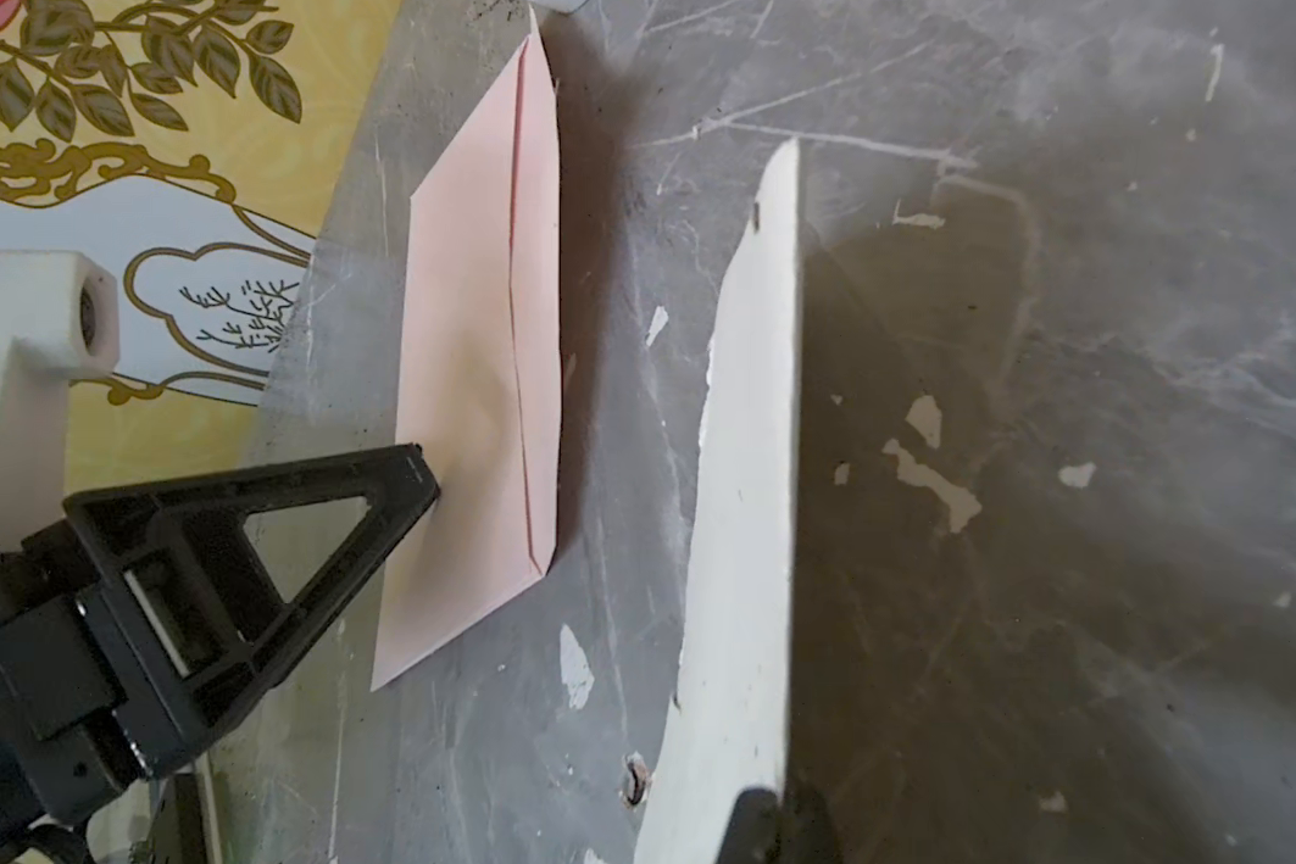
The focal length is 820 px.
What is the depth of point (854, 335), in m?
0.17
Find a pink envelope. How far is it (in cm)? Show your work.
Location: (480, 397)
Edge pixels: (462, 630), (507, 66)
Span in the image = √((507 - 462)² + (630 - 66)²) = 566 px
Actual span ≈ 21.0 cm
Distance from the camera = focal length · actual span / span in the image = 820 · 21.0 / 566 = 30.4 cm
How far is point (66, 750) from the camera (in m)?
0.18
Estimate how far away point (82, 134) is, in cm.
50.2
